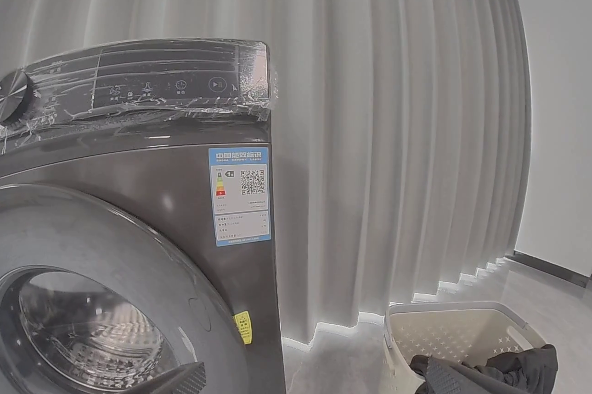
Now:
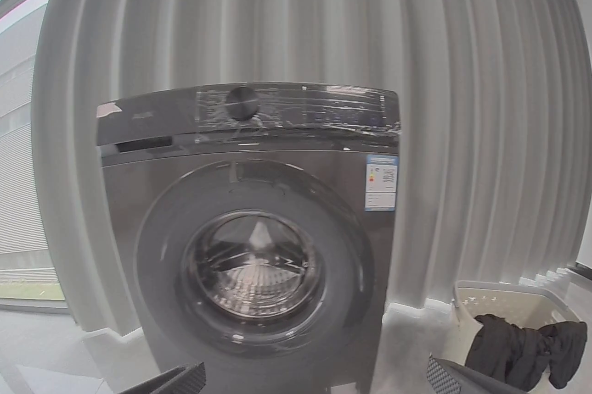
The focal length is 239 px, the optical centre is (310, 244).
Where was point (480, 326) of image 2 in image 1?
[419, 380]
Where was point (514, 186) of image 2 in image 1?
[448, 181]
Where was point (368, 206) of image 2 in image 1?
[221, 238]
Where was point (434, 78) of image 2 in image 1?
[352, 57]
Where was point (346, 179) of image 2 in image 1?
[174, 197]
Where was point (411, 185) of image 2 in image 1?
[328, 187]
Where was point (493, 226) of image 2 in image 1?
[427, 226]
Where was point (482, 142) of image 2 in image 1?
[412, 133]
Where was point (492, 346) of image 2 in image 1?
out of view
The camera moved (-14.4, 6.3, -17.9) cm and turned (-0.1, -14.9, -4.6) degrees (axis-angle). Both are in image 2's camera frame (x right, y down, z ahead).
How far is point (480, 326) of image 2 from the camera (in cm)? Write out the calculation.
Match in image 1: (419, 380)
Lens distortion: too large to triangulate
Depth ≈ 47.7 cm
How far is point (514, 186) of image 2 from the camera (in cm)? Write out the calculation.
Match in image 1: (448, 181)
Lens distortion: too large to triangulate
Depth ≈ 102.9 cm
